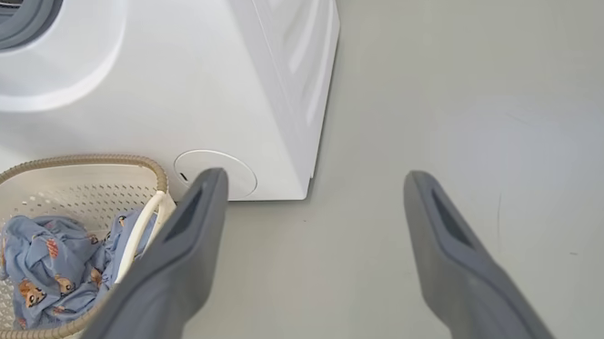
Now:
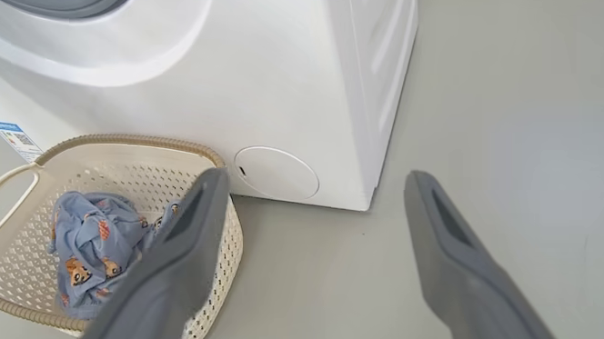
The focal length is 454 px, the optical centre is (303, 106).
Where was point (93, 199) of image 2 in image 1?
[40, 221]
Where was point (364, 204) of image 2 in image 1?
[301, 193]
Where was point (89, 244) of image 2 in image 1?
[40, 264]
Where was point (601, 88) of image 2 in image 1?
[503, 64]
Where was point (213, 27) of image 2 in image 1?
[132, 43]
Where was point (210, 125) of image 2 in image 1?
[146, 137]
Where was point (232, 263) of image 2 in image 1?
hidden
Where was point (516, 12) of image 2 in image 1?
[427, 5]
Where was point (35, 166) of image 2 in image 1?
out of view
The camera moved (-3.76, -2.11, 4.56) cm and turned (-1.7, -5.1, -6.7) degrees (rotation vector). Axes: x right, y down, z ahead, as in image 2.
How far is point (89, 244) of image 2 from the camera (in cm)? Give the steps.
Same point in image 1: (40, 264)
Lens distortion: small
With the camera's turn undone = (40, 264) rotated by (1.7, 5.1, 6.7) degrees = (79, 215)
Shift in y = 215 - 244 = -29 px
Pixels from centre = 215 - 106 = 109 px
Depth = (focal length * move down - pixels from centre * move ahead) / shift = (454 * (-2.11) - 109 * 4.56) / (-29) = (-957.94 - 497.04) / (-29) = -1454.98 / (-29) = 50.2 cm
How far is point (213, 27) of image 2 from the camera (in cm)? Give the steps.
Same point in image 1: (132, 43)
Lens distortion: small
With the camera's turn undone = (132, 43) rotated by (1.7, 5.1, 6.7) degrees = (185, 14)
Shift in x = 185 - 213 = -28 px
Pixels from centre = 185 - 303 = -118 px
Depth = (focal length * move right - pixels from centre * move ahead) / shift = (454 * (-3.76) - (-118) * 4.56) / (-28) = (-1707.04 - (-538.08)) / (-28) = -1168.96 / (-28) = 41.7 cm
